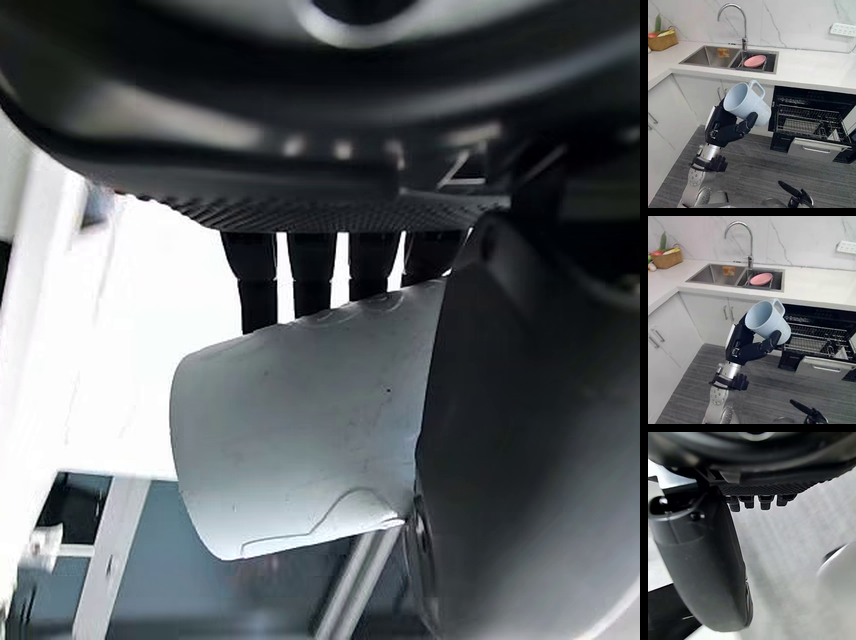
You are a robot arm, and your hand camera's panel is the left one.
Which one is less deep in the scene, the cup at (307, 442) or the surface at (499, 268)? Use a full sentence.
Looking at the cup at (307, 442) and the surface at (499, 268), the camera sits closer to the surface at (499, 268).
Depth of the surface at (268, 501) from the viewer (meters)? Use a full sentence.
From the lens, the surface at (268, 501) is about 0.085 meters away.
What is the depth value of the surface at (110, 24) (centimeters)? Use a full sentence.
The depth of the surface at (110, 24) is 4.4 centimeters.
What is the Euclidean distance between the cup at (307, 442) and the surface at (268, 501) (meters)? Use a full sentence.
Between the cup at (307, 442) and the surface at (268, 501), the distance is 0.016 meters.
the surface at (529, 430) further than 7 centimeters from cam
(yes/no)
No
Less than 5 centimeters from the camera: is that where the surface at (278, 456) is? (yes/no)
No
